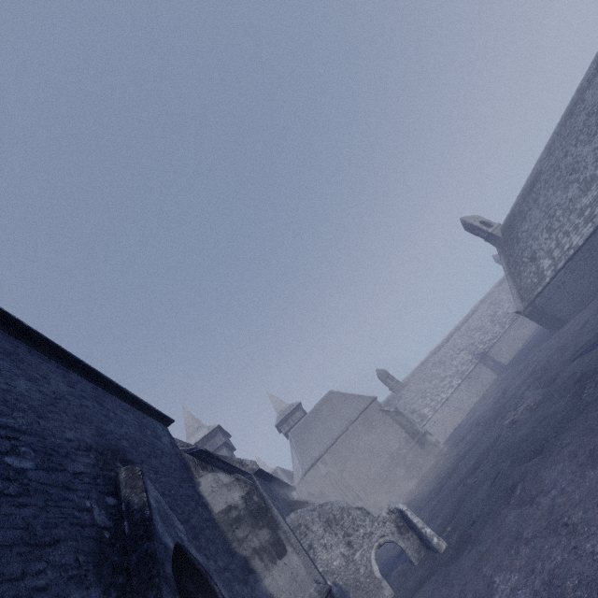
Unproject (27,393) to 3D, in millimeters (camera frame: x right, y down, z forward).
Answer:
(-3349, 1170, 3689)

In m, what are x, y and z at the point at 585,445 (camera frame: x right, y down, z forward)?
(7.27, 3.71, 7.59)

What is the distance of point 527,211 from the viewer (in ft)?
85.8

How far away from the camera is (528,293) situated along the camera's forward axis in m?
25.9

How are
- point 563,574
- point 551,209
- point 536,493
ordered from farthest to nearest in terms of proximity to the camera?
point 551,209, point 536,493, point 563,574

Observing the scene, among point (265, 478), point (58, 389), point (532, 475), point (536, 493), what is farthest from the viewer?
point (265, 478)

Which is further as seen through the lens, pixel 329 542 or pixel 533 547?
pixel 329 542

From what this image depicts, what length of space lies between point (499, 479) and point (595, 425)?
4.57 metres

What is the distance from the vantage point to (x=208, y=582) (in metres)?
3.99

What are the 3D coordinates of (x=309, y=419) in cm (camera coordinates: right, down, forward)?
(121, 1346, 3353)

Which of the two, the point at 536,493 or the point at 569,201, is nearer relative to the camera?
the point at 536,493

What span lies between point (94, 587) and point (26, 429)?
1.73 m

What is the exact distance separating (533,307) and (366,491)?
71.5ft

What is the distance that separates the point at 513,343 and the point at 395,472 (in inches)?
1167

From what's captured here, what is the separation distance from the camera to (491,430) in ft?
61.2

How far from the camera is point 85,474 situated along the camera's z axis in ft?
11.9

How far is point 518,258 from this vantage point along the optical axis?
2747 cm

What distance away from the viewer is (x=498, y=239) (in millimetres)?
30609

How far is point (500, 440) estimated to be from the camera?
589 inches

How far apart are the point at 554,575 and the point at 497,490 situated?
6009 millimetres

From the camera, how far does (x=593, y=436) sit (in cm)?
754

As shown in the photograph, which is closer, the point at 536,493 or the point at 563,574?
the point at 563,574

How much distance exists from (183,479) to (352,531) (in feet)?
32.7
